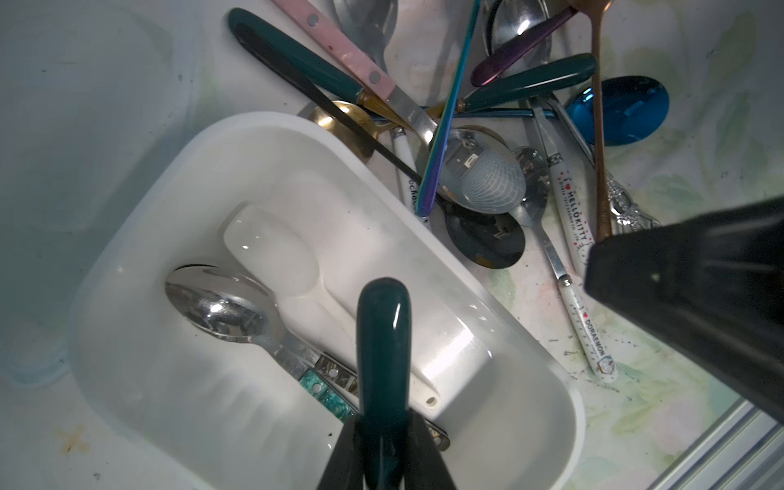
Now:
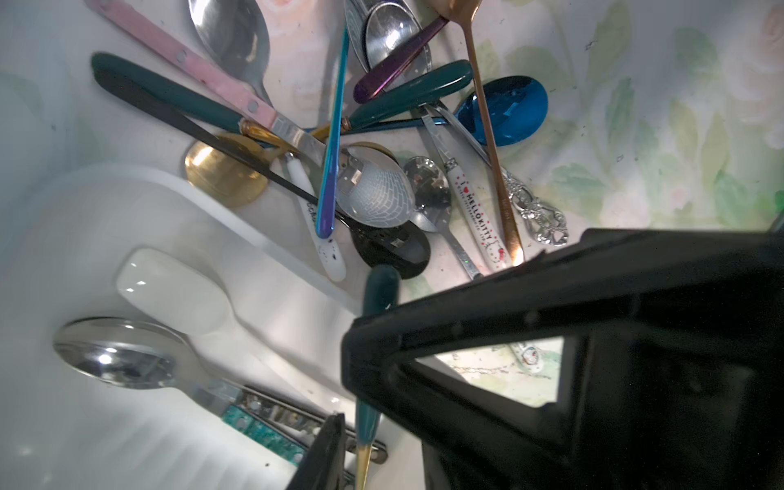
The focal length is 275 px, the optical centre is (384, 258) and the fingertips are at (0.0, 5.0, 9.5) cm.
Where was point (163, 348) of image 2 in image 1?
[259, 304]
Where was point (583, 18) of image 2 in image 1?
[709, 25]
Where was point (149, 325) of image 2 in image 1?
[248, 280]
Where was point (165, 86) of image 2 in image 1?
[294, 48]
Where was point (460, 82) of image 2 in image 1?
[579, 76]
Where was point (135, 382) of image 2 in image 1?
[233, 332]
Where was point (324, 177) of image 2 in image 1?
[430, 156]
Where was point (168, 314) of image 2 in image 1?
[265, 272]
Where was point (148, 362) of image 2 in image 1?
[247, 316]
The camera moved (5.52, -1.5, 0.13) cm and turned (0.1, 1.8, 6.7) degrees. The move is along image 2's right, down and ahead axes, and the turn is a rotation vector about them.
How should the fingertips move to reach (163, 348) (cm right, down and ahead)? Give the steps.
In image 1: (259, 304)
Lens distortion: small
With the camera's turn undone = (259, 304) rotated by (-0.1, -1.8, -6.7) degrees = (255, 320)
Parallax in x = 255 − 163 = 92 px
Pixels from centre = 255 − 384 = -129 px
Depth = (focal length × move right − pixels from centre × move ahead) ÷ parallax = (275 × 5.52 − (-129) × 0.13) ÷ 92 = (1518 − (-16.77)) ÷ 92 = 1534.77 ÷ 92 = 16.7 cm
Right of the camera ≈ -13.4 cm
Down from the camera ≈ 5.1 cm
From the fingertips = (right, down, depth) − fingertips = (-13.4, 5.1, 16.7) − (0.0, 5.0, 9.5) = (-13.4, 0.1, 7.2) cm
Would the fingertips close on that exact spot? no
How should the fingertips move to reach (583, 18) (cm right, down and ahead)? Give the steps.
In image 1: (709, 25)
Lens distortion: small
With the camera's turn undone = (709, 25) rotated by (-0.1, -1.8, -6.7) degrees = (661, -1)
Parallax in x = 661 − 583 = 78 px
Pixels from centre = 661 − 384 = 277 px
Depth = (focal length × move right − pixels from centre × move ahead) ÷ parallax = (275 × 5.52 − 277 × 0.13) ÷ 78 = (1518 − 36.01) ÷ 78 = 1481.99 ÷ 78 = 19.0 cm
Right of the camera ≈ 13.8 cm
Down from the camera ≈ -15.6 cm
From the fingertips = (right, down, depth) − fingertips = (13.8, -15.6, 19.0) − (0.0, 5.0, 9.5) = (13.8, -20.6, 9.5) cm
Would the fingertips close on that exact spot? no
